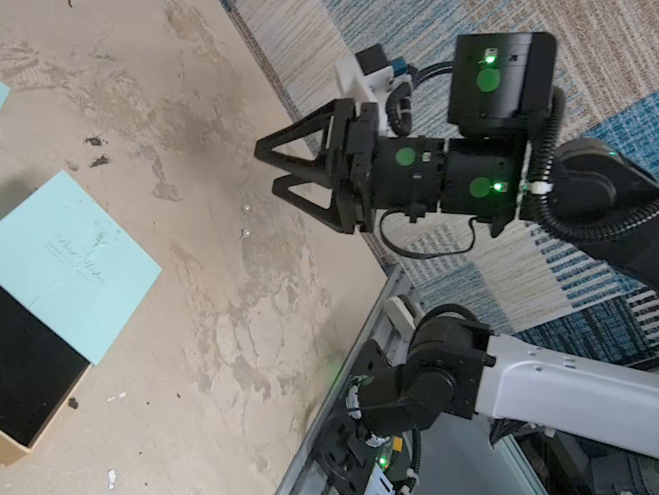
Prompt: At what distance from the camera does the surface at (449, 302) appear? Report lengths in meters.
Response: ~0.776 meters.

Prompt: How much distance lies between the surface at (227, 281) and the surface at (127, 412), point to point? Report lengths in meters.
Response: ~0.161 meters.

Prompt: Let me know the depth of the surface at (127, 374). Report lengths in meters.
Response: ~0.311 meters.

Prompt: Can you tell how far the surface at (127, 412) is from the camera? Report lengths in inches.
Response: ~11.8 inches.

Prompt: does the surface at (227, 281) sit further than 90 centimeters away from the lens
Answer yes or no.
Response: No.

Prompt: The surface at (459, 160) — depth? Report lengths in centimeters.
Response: ~38.8 centimeters.

